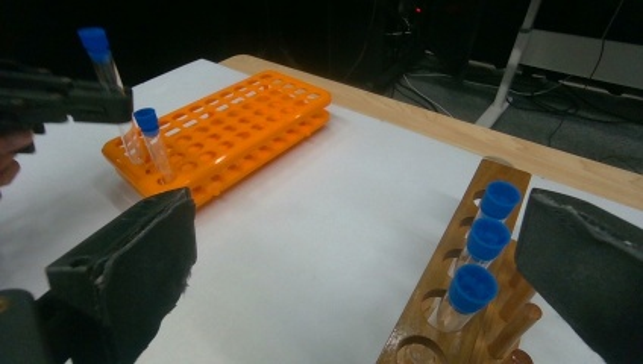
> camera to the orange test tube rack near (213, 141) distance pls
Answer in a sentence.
In this image, the depth of the orange test tube rack near (213, 141) is roughly 35.0 cm.
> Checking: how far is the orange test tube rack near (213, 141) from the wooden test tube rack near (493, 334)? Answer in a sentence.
As the crow flies, the orange test tube rack near (213, 141) to the wooden test tube rack near (493, 334) is 30.2 cm.
